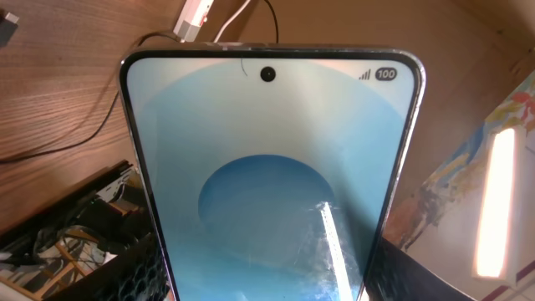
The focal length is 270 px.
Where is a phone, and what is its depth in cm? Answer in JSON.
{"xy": [272, 125], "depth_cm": 6.8}
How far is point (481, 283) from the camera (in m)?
1.955
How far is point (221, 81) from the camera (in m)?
0.064
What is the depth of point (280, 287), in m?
0.093
